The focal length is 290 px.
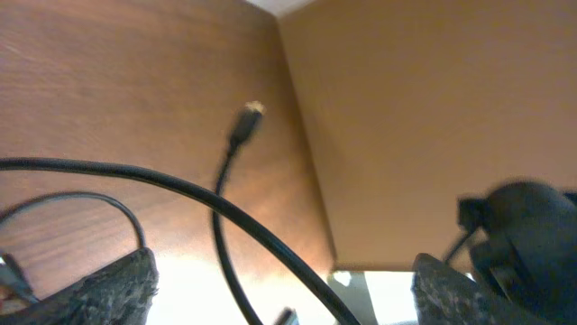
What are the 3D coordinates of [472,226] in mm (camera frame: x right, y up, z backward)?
(146, -50, -232)

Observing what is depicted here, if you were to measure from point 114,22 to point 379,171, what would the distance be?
72.2cm

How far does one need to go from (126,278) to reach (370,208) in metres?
0.876

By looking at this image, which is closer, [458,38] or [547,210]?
[547,210]

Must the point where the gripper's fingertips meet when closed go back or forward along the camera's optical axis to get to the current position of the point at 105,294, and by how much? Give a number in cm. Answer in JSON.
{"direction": "back", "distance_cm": 2.6}

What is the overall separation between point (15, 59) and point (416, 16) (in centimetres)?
81.9

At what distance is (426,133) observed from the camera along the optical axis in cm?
79.5

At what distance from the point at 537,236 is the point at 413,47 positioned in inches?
30.01

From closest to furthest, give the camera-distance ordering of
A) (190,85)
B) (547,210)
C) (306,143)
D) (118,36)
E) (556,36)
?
1. (547,210)
2. (118,36)
3. (190,85)
4. (556,36)
5. (306,143)

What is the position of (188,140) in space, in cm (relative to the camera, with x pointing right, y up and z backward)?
(-16.9, 3.8, -49.4)

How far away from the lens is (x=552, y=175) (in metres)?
0.692

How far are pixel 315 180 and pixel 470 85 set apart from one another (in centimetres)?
49.1

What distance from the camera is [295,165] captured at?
823mm

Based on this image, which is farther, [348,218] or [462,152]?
[348,218]

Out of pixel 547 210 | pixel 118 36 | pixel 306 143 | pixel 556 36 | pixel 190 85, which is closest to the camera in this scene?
pixel 547 210

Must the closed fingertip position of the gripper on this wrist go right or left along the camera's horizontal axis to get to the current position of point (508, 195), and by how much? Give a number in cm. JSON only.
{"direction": "right", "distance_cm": 15.8}

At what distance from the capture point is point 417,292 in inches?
3.72

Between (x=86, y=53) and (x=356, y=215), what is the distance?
786 mm

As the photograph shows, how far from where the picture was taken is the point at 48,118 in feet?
1.043

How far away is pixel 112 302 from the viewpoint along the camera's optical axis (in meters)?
0.073

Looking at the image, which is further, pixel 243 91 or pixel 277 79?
pixel 277 79

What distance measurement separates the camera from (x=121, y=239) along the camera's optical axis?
0.364 m

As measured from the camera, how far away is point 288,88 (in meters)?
0.875

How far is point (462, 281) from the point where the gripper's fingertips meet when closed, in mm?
50

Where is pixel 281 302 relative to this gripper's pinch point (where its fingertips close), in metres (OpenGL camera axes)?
(-0.015, -0.274, -0.546)

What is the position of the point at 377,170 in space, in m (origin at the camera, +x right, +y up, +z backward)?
(0.262, -0.021, -0.869)

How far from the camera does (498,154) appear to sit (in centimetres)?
73.2
